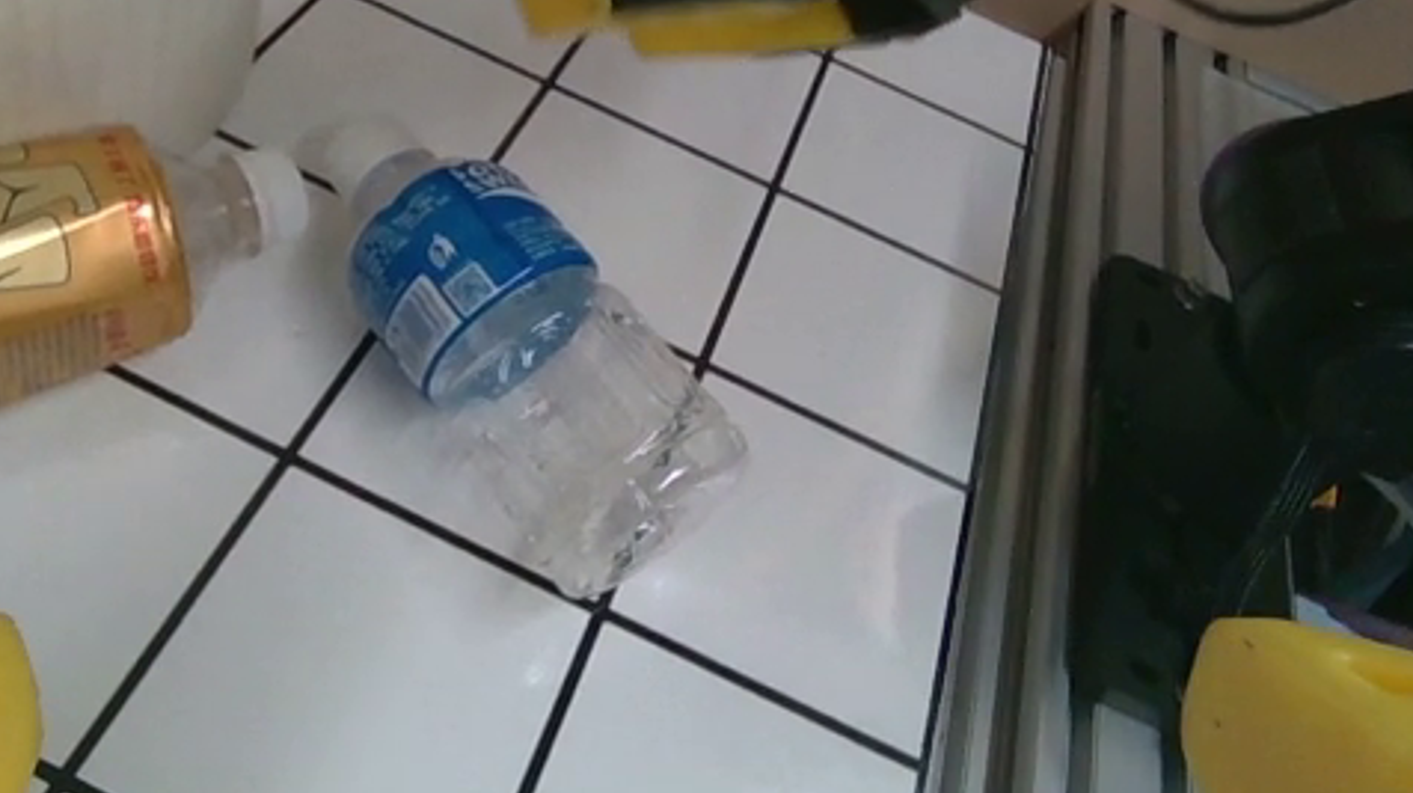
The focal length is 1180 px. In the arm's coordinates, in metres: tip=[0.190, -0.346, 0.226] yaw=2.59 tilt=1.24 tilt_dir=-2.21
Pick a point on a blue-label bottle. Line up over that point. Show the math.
Blue-label bottle: pixel (509, 363)
Where the gripper would land: below the picture
Gap right in the picture ≈ 0.017 m
Gap up in the picture ≈ 0.170 m
Picture right, in the arm's axes = (cos(yaw), sin(yaw)) = (cos(2.59), sin(2.59)) = (-0.852, 0.524)
Picture up, in the arm's axes = (-sin(yaw), cos(yaw)) = (-0.524, -0.852)
Move = gap right × picture right + gap up × picture up = 0.017 × (-0.852, 0.524) + 0.170 × (-0.524, -0.852) = (-0.104, -0.136) m
Goal = tip + move = (0.190, -0.346) + (-0.104, -0.136) = (0.086, -0.482) m
Length of the move = √((-0.104)² + (-0.136)²) = 0.171 m
Lined up to begin with (within 0.02 m)? 0.171 ≥ 0.02, so no
